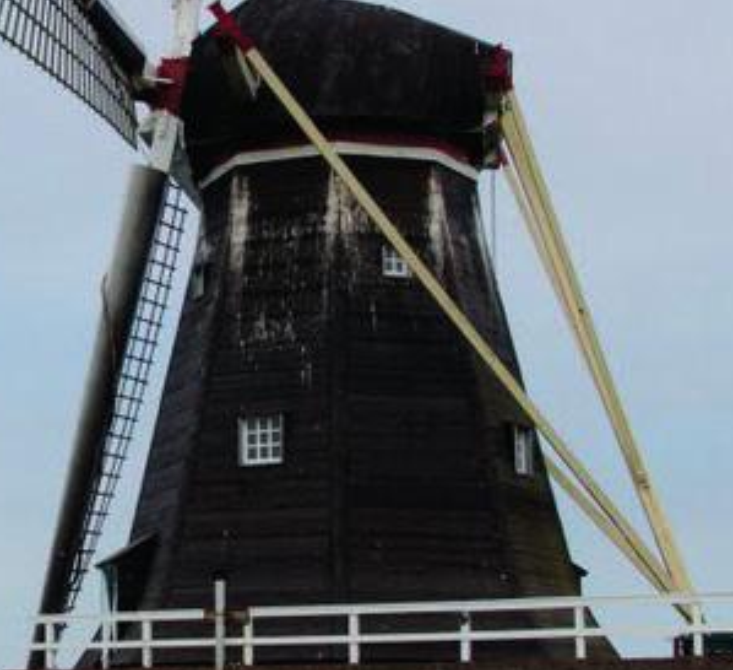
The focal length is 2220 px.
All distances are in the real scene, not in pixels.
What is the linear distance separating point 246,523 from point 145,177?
17.1 feet

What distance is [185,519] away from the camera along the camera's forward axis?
96.1ft

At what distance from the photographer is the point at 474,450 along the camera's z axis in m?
29.2

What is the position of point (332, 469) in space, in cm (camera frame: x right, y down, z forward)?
(-45, 173, 2873)

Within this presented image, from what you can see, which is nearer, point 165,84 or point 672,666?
point 672,666

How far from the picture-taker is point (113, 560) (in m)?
30.6

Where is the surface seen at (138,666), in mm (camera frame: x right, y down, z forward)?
(-2894, 4188, 28349)

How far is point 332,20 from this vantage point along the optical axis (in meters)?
30.5

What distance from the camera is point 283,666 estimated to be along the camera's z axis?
2709 centimetres

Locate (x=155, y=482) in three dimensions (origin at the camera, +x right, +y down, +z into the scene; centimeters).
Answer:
(-293, 204, 3095)

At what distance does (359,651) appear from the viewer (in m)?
27.3

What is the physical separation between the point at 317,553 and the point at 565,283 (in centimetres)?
523

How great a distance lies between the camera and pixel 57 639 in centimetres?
2856

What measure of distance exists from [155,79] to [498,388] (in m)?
6.52

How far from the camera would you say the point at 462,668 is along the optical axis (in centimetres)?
2642

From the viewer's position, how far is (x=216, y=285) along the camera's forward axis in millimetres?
30553

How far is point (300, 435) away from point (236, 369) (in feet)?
4.67

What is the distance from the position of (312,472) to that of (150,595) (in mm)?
2821

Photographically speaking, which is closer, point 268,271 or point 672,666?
point 672,666

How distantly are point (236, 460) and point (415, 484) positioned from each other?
2413 mm
